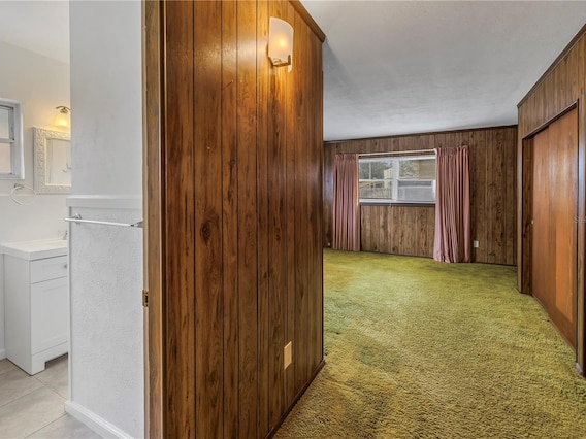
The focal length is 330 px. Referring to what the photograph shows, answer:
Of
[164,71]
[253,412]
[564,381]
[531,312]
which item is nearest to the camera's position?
[164,71]

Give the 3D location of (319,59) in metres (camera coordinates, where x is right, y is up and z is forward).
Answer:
(0.17, 1.07, 2.18)

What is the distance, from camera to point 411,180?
6.13m

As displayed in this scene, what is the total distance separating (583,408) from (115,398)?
2.52 metres

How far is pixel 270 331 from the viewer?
156 centimetres

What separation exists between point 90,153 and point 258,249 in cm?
97

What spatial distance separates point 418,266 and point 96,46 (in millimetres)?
5035

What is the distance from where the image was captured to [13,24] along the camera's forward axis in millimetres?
2116

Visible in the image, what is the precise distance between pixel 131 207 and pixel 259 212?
0.56 metres

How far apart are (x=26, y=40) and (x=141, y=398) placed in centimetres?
265

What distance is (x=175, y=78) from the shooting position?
1.00m

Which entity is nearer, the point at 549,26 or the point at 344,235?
the point at 549,26

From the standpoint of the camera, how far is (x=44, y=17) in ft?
6.70

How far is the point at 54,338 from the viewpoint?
88.9 inches

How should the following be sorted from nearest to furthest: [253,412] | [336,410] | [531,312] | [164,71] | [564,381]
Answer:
[164,71] → [253,412] → [336,410] → [564,381] → [531,312]

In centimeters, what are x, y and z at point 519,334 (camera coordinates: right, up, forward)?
(192, -98, 285)

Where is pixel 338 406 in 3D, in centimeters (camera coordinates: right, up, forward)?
(26, -106, 185)

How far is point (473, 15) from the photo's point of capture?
2.05 m

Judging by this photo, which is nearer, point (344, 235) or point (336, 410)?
point (336, 410)

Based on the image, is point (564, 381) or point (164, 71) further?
point (564, 381)

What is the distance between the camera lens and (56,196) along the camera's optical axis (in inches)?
106

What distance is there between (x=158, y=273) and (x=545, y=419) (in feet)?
6.98

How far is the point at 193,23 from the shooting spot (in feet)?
3.46
